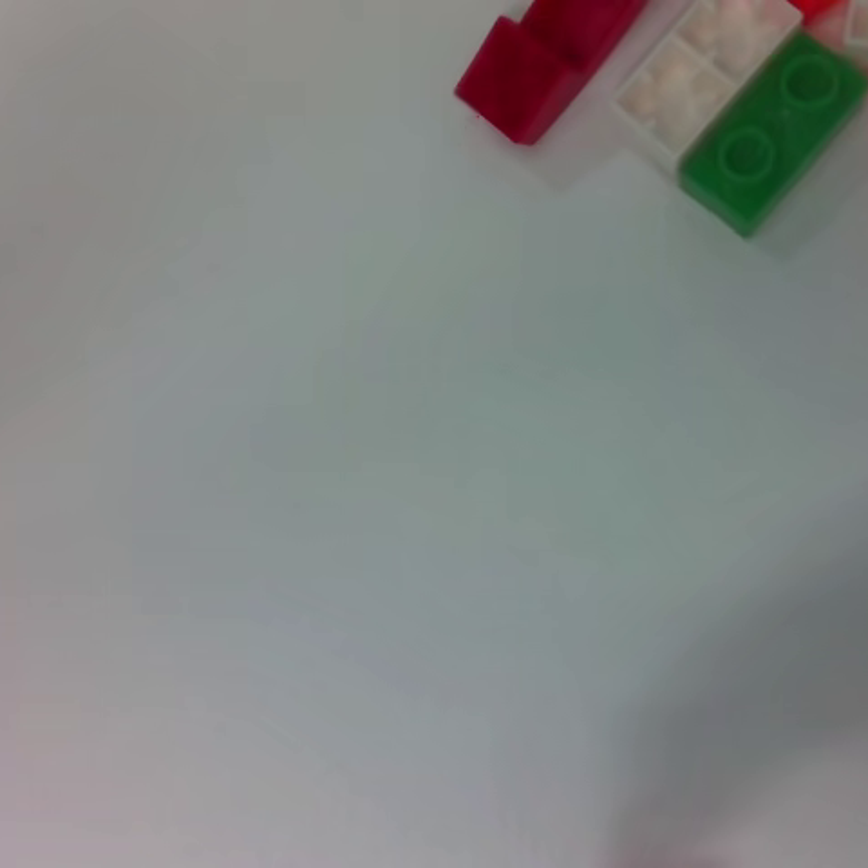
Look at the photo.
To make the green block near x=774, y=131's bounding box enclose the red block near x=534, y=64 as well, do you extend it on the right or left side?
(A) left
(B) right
A

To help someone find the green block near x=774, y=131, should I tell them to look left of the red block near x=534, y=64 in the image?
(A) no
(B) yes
A

